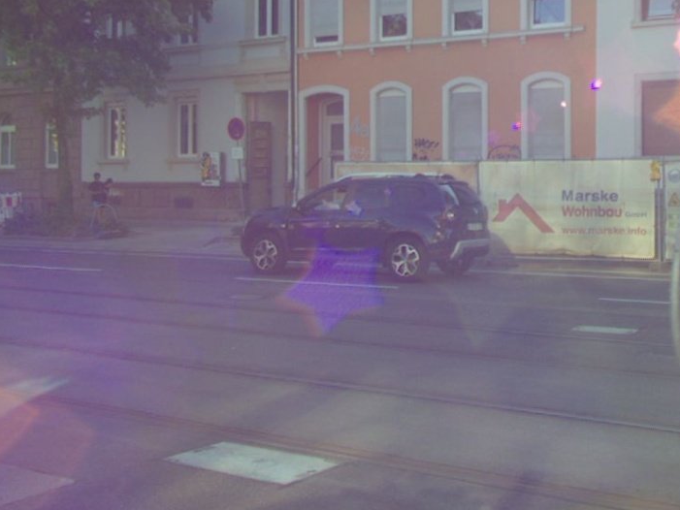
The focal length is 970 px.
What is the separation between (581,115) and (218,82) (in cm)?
1182

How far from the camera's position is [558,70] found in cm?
2363

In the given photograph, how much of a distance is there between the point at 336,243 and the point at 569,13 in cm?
1135

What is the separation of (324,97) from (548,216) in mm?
11995

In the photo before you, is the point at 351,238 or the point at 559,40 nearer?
the point at 351,238

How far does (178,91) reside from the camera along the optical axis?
3090 centimetres

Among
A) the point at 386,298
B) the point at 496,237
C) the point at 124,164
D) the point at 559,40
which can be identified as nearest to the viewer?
the point at 386,298

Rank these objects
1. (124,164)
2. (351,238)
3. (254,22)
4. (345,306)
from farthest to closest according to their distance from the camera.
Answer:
(124,164) > (254,22) > (351,238) > (345,306)

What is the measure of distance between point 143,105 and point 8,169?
446 inches

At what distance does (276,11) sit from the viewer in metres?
28.5

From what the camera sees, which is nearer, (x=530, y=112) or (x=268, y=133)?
(x=530, y=112)

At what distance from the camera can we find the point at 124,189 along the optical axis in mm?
32461

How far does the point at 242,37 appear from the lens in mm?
29282

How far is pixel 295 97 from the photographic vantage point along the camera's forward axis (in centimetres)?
2820

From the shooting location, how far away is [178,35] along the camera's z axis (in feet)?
82.8

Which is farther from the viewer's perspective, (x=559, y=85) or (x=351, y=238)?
(x=559, y=85)

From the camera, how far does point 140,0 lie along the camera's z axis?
78.5 ft

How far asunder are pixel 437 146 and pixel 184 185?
9213 millimetres

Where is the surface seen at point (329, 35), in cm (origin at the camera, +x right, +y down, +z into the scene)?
(-30, -620, 2776)

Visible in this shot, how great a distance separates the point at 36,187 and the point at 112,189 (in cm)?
386

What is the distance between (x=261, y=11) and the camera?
3064 centimetres

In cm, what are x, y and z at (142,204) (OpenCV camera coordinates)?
(-638, -164, 3214)

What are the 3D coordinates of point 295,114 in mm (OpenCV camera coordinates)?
(-1261, -3976, 28226)
